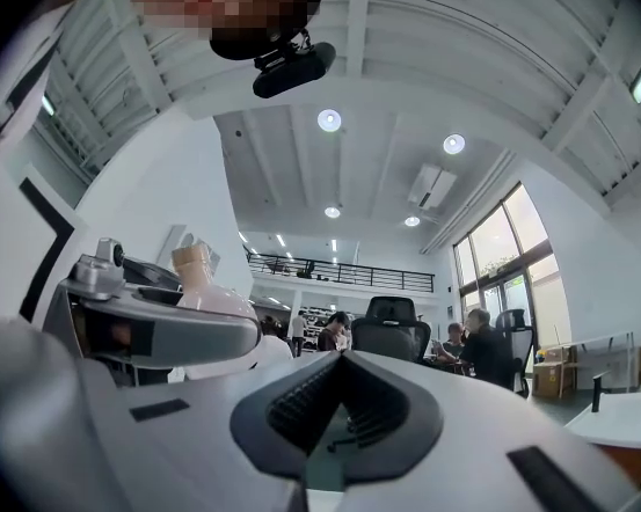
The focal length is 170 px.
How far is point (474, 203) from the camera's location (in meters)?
3.94

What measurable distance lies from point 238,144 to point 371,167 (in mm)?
4863

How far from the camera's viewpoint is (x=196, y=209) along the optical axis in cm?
247.8

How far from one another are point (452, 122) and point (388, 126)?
1.71 m

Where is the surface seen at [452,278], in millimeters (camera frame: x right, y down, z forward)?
(4610, 770, 5094)

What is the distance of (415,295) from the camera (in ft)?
19.72

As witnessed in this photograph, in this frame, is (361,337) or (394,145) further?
(394,145)

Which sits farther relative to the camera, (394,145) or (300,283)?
(300,283)

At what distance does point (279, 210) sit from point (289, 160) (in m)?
2.65

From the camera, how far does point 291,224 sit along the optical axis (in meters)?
7.99

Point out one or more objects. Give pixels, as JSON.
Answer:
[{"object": "bottle", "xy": [205, 285]}]

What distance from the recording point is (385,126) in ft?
13.41

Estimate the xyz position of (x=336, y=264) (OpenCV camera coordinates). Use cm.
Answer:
(67.7, 36.8, 732.4)

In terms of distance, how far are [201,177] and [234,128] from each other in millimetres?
4165

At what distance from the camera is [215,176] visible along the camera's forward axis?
2.88m

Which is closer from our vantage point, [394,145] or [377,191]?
[394,145]

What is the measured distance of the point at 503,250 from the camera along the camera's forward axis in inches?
126.39

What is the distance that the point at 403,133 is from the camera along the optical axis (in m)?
3.99
